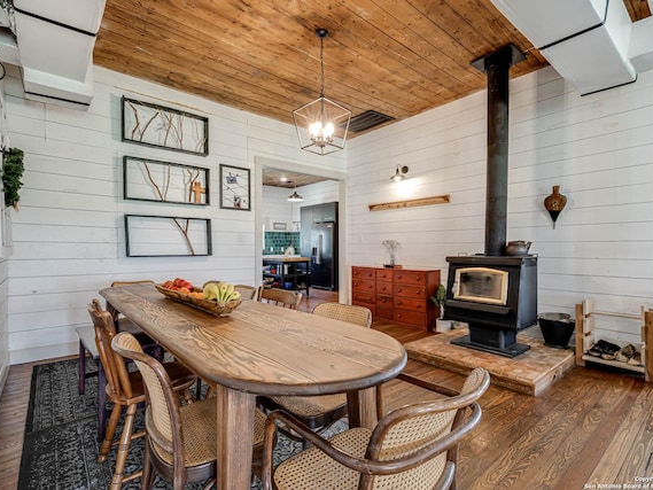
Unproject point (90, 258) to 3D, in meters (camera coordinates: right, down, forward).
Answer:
(-2.48, 0.14, 3.49)

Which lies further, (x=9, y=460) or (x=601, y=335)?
(x=601, y=335)

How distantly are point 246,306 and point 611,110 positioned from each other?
151 inches

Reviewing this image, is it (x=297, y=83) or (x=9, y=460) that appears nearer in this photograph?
(x=9, y=460)

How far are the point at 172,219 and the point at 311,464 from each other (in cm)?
357

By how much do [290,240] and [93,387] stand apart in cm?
719

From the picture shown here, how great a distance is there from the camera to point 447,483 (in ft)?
3.42

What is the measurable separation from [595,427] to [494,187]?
2133mm

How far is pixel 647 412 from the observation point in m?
2.35

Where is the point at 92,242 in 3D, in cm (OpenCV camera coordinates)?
(-247, -2, 351)

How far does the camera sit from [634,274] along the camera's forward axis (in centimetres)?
321

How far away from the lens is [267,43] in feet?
10.3

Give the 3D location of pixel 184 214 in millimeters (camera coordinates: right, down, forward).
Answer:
(-1747, -379, 4120)

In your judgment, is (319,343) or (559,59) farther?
(559,59)

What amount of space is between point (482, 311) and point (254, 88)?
3.50 metres

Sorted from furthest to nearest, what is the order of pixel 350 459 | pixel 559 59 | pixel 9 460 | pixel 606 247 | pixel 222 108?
pixel 222 108
pixel 606 247
pixel 559 59
pixel 9 460
pixel 350 459

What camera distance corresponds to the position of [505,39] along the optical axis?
125 inches

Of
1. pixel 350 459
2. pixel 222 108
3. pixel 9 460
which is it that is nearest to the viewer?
pixel 350 459

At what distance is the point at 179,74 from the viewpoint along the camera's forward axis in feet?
12.1

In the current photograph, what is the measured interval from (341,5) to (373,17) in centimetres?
32

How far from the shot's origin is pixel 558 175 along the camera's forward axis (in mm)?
3669

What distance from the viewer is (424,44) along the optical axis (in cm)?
323

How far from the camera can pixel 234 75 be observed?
371cm
